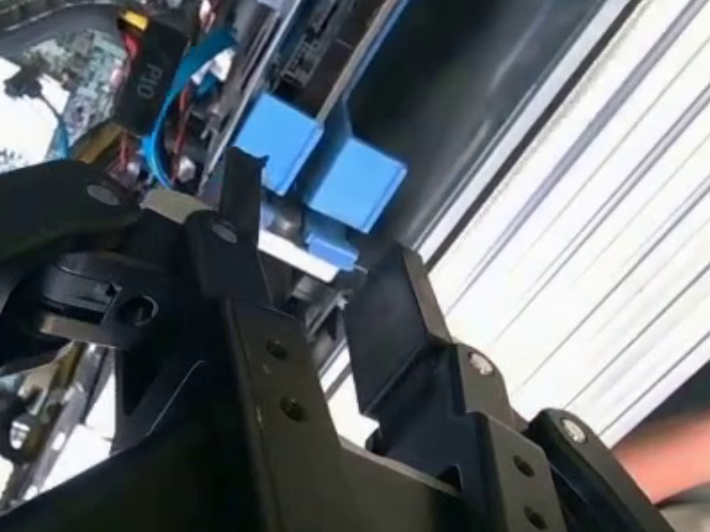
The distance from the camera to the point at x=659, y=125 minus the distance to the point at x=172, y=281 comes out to 27.6 centimetres.
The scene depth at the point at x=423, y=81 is 28.6 centimetres.
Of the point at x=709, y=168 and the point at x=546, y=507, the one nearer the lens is the point at x=546, y=507.
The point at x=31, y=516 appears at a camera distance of 6.3 centimetres.
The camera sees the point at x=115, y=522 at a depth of 6.6 centimetres.
